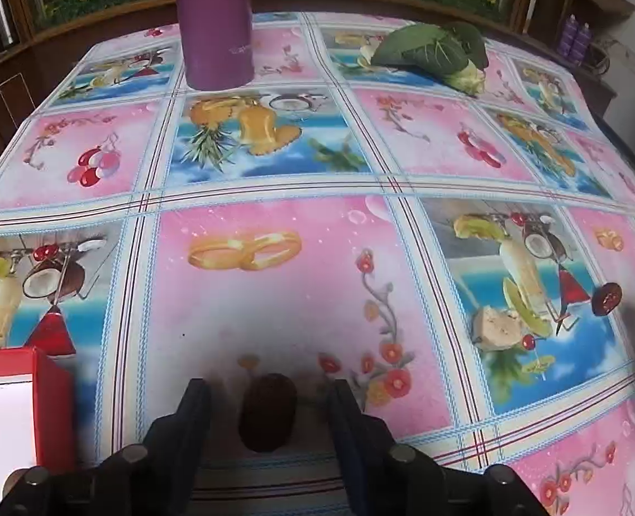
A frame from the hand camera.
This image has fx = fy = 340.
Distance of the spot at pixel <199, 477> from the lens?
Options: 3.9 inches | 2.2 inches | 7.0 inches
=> 3.9 inches
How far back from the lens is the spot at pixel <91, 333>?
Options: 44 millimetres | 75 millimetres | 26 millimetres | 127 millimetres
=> 127 millimetres
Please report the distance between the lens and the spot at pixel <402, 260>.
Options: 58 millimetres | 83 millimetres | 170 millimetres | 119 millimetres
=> 170 millimetres
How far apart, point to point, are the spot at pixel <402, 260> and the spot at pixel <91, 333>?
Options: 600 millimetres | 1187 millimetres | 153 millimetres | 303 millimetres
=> 153 millimetres
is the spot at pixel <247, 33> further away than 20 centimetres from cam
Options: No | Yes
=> Yes
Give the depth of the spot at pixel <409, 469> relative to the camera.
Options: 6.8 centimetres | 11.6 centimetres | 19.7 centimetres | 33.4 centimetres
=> 6.8 centimetres
